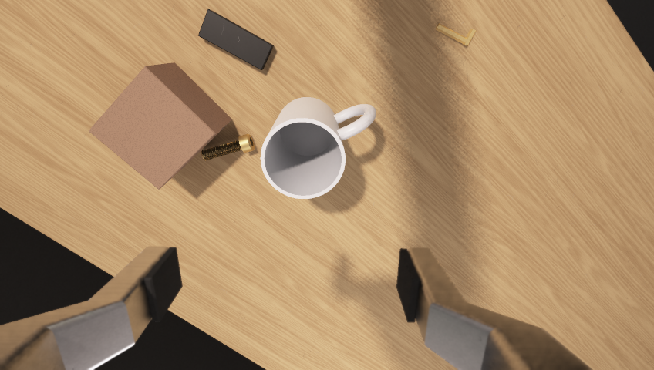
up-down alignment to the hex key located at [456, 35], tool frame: 9 centimetres up
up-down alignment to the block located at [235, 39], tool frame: 8 centimetres up
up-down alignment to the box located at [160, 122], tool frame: 1 centimetre up
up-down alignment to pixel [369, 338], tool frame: 31 centimetres down
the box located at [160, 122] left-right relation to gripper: Left
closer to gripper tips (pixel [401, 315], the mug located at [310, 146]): The mug located at [310, 146]
